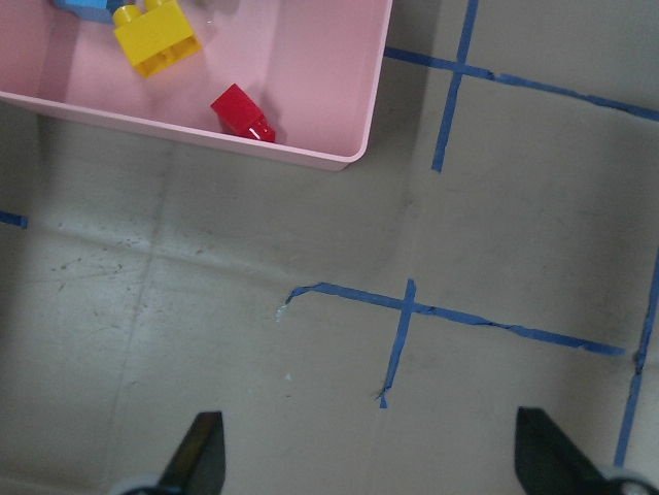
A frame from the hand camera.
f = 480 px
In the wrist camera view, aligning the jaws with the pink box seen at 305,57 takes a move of two inches to the left and eight inches up.
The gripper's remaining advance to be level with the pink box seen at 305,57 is thirteen inches.
